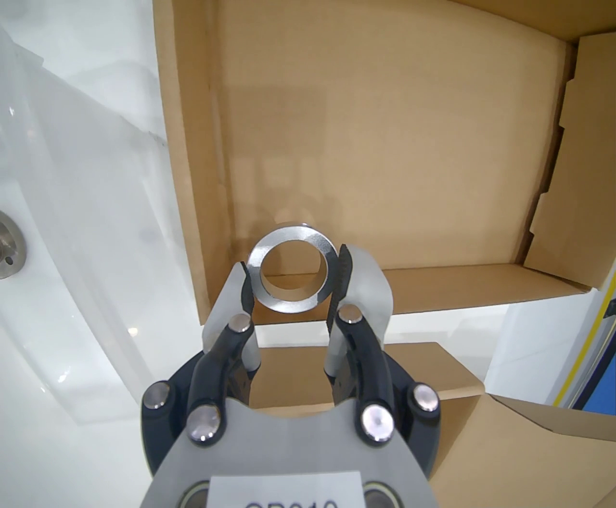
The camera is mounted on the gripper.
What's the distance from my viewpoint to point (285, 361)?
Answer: The depth is 20.5 centimetres.
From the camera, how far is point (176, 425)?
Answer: Roughly 6.3 centimetres from the viewpoint.
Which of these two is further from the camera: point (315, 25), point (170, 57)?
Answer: It would be point (315, 25).
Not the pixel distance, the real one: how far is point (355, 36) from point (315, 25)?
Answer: Looks like 2.8 centimetres.
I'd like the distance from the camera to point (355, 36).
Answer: Approximately 14.5 centimetres.
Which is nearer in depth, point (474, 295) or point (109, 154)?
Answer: Point (109, 154).
